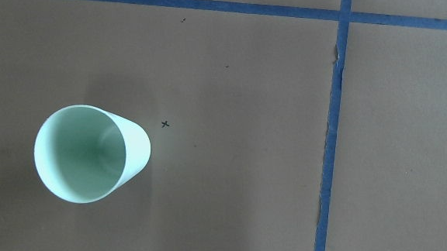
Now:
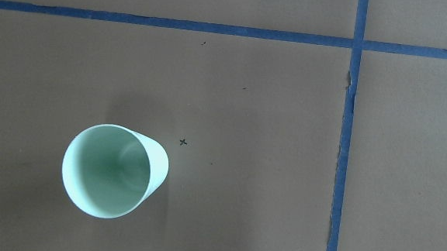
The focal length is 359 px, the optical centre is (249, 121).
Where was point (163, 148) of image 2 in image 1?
[144, 131]
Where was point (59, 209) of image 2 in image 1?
[39, 197]
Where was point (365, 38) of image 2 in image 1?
[353, 9]
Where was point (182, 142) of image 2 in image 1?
[164, 124]
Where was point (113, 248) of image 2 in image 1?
[97, 235]
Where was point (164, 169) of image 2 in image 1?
[145, 152]
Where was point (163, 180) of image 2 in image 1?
[145, 164]
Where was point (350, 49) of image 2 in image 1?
[337, 22]
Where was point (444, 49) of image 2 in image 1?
[435, 19]
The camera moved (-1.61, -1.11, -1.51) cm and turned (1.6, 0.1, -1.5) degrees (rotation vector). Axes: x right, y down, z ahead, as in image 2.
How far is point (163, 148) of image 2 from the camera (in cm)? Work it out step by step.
In image 1: (144, 131)
Lens distortion: small
Corrected for the turn = (144, 131) rotated by (-1.6, -0.1, 1.5) degrees = (143, 138)
Shift in x = 143 - 163 = -20 px
Pixels from centre = 143 - 249 = -106 px
Depth = (focal length * move right - pixels from centre * move ahead) / shift = (359 * (-1.61) - (-106) * (-1.51)) / (-20) = (-577.99 - 160.06) / (-20) = -738.05 / (-20) = 36.9 cm
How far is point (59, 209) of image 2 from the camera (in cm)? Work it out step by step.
In image 1: (39, 197)
Lens distortion: small
Corrected for the turn = (39, 197) rotated by (-1.6, -0.1, 1.5) degrees = (35, 202)
Shift in x = 35 - 59 = -24 px
Pixels from centre = 35 - 249 = -214 px
Depth = (focal length * move right - pixels from centre * move ahead) / shift = (359 * (-1.61) - (-214) * (-1.51)) / (-24) = (-577.99 - 323.14) / (-24) = -901.13 / (-24) = 37.5 cm
